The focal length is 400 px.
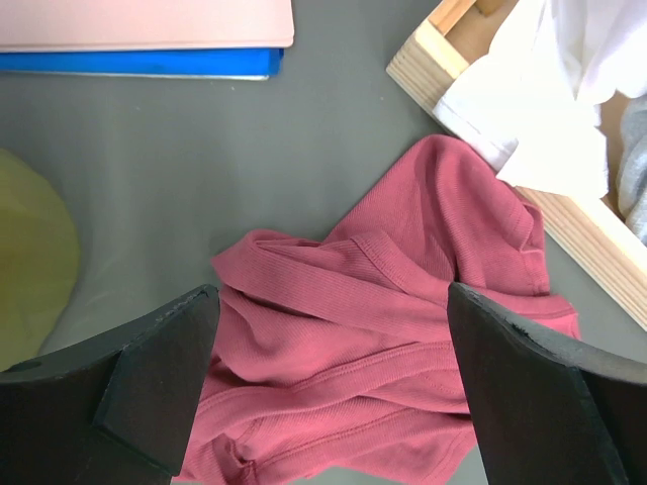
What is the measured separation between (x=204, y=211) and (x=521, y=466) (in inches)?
9.15

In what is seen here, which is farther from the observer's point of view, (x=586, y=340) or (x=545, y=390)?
(x=586, y=340)

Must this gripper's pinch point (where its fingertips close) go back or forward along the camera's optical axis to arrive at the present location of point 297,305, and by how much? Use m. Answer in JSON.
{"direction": "forward", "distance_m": 0.075}

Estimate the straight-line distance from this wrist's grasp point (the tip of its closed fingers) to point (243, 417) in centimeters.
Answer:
10.7

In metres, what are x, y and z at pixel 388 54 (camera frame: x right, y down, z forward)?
(0.047, -0.147, 0.306)

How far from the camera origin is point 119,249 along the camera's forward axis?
256 mm

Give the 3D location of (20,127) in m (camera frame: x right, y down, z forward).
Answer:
(-0.195, -0.073, 0.248)

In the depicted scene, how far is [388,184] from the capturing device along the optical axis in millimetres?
295

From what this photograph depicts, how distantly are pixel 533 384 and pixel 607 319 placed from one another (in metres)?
0.323

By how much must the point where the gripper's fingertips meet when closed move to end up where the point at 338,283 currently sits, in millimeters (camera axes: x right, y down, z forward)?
(5, 4, 80)

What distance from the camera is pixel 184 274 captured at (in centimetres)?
26.4

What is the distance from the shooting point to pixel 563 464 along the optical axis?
7.5cm

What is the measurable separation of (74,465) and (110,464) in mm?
10

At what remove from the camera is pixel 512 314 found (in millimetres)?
110

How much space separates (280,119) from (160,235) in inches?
4.59

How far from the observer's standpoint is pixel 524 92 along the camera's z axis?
0.257 m

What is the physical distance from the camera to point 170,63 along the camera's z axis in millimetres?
265

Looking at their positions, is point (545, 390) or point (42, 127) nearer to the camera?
point (545, 390)

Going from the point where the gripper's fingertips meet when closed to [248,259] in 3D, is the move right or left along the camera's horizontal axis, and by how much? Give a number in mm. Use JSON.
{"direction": "left", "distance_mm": 47}

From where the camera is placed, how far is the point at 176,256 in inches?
10.39

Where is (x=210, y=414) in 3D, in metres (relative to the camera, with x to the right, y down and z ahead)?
(-0.062, 0.091, 0.208)

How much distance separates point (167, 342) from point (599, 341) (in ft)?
1.196

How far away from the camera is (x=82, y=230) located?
0.828 feet

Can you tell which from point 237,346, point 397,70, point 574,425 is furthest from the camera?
point 397,70

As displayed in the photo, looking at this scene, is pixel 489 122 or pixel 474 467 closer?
pixel 489 122

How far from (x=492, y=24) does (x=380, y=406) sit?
1.015 feet

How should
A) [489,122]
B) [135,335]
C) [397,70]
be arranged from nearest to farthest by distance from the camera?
[135,335] → [489,122] → [397,70]
